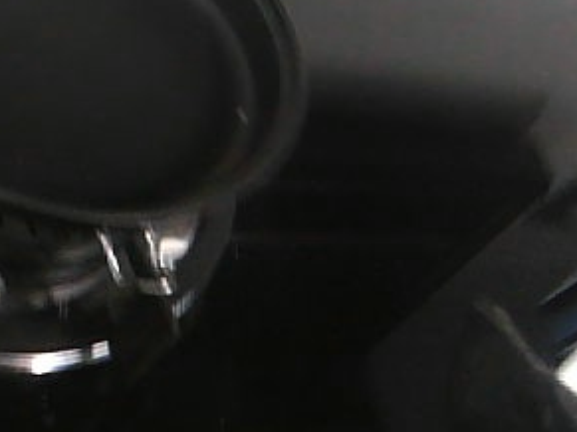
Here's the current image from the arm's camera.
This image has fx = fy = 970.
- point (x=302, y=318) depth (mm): 417
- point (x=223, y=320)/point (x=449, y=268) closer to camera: point (x=223, y=320)
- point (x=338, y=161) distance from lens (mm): 474
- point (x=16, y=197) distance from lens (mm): 290
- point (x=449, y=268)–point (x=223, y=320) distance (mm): 126
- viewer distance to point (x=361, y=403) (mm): 408
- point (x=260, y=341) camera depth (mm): 401
